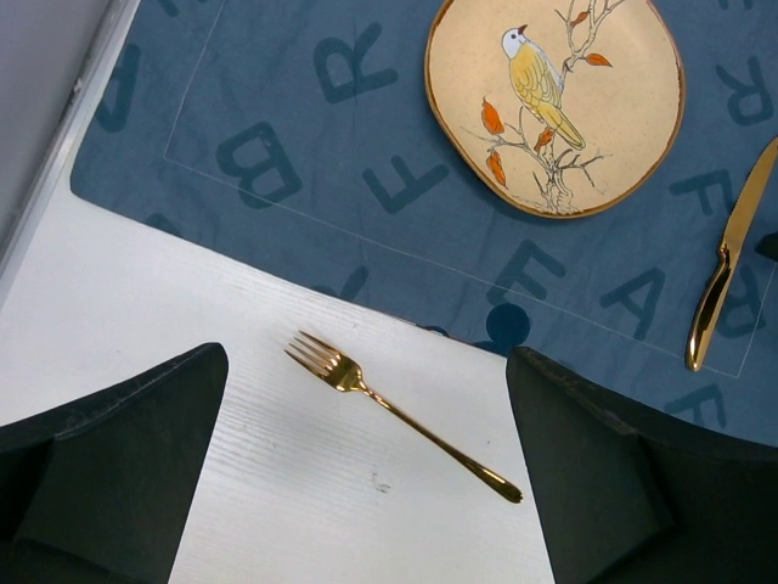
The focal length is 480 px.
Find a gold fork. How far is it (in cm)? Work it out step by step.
Pixel: (320, 358)
Endpoints: (293, 339), (522, 498)
Apparent size = sqrt((522 - 293)^2 + (498 - 339)^2) = 279 px
True size: about 21.1 cm
Distance from the camera = focal length * true size / apparent size = 480 * 21.1 / 279 = 36.3 cm
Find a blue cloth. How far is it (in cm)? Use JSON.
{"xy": [263, 130], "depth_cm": 33.3}
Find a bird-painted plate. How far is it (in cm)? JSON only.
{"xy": [557, 96], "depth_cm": 35.9}
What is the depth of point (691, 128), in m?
0.38
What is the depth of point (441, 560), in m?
0.35
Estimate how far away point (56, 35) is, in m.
0.33
